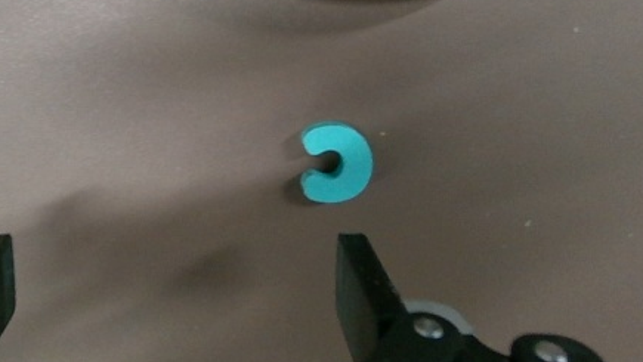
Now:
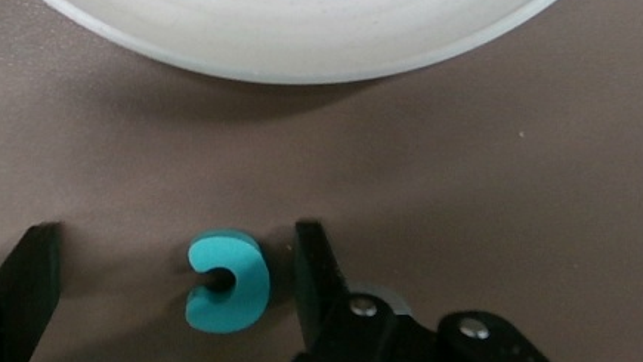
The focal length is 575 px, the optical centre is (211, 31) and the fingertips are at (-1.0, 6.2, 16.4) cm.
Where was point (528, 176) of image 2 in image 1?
[581, 65]
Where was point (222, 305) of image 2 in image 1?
[334, 179]
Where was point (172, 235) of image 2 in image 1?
[283, 130]
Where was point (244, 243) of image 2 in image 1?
[348, 129]
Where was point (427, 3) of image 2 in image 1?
out of view
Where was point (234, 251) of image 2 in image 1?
[340, 136]
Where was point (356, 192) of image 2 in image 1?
[437, 87]
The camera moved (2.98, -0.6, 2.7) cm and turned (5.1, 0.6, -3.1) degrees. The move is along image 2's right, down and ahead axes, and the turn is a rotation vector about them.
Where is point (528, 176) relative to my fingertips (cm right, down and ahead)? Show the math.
In image 1: (581, 65)
Lens distortion: small
With the camera's turn undone = (581, 65) rotated by (-5.1, -0.6, 3.1) degrees = (573, 136)
Disparity in x = 573 - 528 = 45 px
Pixels from centre = 573 - 211 = 362 px
Depth = (focal length · move right - pixels from centre · move ahead) / disparity = (575 · 2.98 - 362 · 2.7) / 45 = (1713.5 - 977.4) / 45 = 736.1 / 45 = 16.4 cm
Right of the camera = (x - centre x) · depth / focal length = (528 - 211) · 16.4 / 575 = 9.0 cm
Down from the camera = (y - centre y) · depth / focal length = (176 - 31) · 16.4 / 575 = 4.1 cm
From the fingertips = (right, down, depth) - fingertips = (9.0, 4.1, 16.4) - (-1.0, 6.2, 16.4) = (10.0, -2.1, 0.0) cm
Between the fingers? no
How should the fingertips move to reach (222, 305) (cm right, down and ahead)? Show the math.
In image 1: (334, 179)
Lens distortion: small
With the camera's turn undone = (334, 179) rotated by (-5.1, -0.6, 3.1) degrees = (321, 241)
Disparity in x = 321 - 222 = 99 px
Pixels from centre = 321 - 211 = 110 px
Depth = (focal length · move right - pixels from centre · move ahead) / disparity = (575 · 2.98 - 110 · 2.7) / 99 = (1713.5 - 297) / 99 = 1416.5 / 99 = 14.3 cm
Right of the camera = (x - centre x) · depth / focal length = (222 - 211) · 14.3 / 575 = 0.3 cm
Down from the camera = (y - centre y) · depth / focal length = (305 - 31) · 14.3 / 575 = 6.8 cm
From the fingertips = (right, down, depth) - fingertips = (0.3, 6.8, 14.3) - (-1.0, 6.2, 16.4) = (1.3, 0.6, -2.1) cm
Between the fingers? yes
